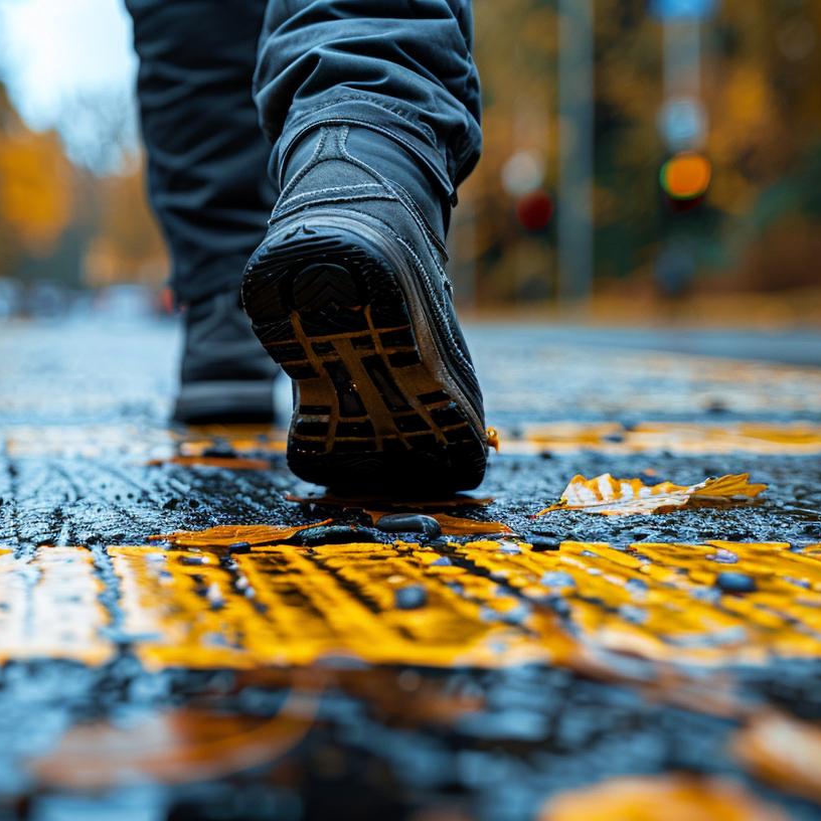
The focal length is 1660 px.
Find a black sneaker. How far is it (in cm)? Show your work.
Location: (365, 321)
Endpoints: (327, 128), (403, 491)
Apparent size = sqrt((403 - 327)**2 + (491 - 128)**2) = 371 px
Physical size ~ 21.5 cm
Depth = focal length * physical size / apparent size = 1660 * 21.5 / 371 = 96.2 cm
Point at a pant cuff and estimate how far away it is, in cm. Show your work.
Location: (386, 125)
Endpoints: (290, 119), (474, 157)
Apparent size = sqrt((474 - 290)**2 + (157 - 119)**2) = 188 px
Physical size ~ 11.7 cm
Depth = focal length * physical size / apparent size = 1660 * 11.7 / 188 = 103.3 cm
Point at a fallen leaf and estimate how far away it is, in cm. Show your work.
Location: (172, 748)
Endpoints: (31, 769), (313, 721)
Apparent size = sqrt((313 - 31)**2 + (769 - 721)**2) = 286 px
Physical size ~ 10.5 cm
Depth = focal length * physical size / apparent size = 1660 * 10.5 / 286 = 60.9 cm
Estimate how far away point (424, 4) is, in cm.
107.0
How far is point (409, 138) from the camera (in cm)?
102.2
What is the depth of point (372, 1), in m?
1.068
